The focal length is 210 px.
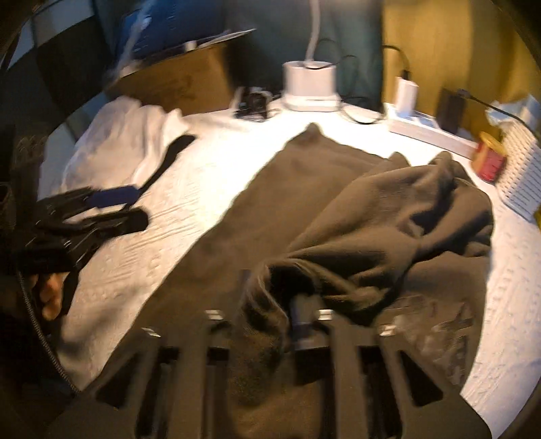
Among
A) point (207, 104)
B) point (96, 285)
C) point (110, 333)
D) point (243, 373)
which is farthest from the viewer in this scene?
point (207, 104)

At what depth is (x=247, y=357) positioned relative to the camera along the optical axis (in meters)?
0.099

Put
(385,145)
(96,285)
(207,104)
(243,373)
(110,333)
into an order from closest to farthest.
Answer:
1. (243,373)
2. (110,333)
3. (96,285)
4. (385,145)
5. (207,104)

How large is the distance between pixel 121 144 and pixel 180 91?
0.458ft

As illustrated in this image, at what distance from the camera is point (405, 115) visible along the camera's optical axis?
24.2 centimetres

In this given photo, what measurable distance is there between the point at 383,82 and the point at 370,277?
1.113 feet

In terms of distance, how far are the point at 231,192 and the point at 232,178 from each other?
0.021m

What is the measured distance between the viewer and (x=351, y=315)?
4.40 inches

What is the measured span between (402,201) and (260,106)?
0.268m

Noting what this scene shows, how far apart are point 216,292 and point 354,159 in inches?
7.45

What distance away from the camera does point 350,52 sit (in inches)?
9.77

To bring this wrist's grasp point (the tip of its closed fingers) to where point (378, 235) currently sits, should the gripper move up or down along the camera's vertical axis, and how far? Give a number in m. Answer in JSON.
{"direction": "up", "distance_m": 0.027}

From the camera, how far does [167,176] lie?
24.2cm

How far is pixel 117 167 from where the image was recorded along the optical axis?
0.237 m

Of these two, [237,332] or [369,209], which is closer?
[237,332]

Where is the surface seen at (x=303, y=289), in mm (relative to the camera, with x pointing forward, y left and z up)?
(114, -20, -39)

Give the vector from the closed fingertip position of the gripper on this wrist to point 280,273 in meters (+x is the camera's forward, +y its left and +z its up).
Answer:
(-0.014, -0.006, 0.007)

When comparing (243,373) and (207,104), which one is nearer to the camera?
(243,373)

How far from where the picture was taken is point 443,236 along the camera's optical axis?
11.8 centimetres

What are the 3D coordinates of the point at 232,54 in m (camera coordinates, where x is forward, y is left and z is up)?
(0.312, 0.069, 0.329)

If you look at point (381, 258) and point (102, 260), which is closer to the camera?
point (381, 258)

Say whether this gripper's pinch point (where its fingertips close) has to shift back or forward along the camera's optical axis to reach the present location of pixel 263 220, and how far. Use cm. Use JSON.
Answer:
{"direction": "forward", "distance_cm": 4.2}

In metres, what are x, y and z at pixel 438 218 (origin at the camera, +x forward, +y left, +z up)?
(0.127, -0.137, 0.002)

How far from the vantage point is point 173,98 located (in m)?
0.307

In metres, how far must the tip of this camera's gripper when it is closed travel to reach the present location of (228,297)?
0.034

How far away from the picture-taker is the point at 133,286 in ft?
0.516

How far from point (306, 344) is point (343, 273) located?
58mm
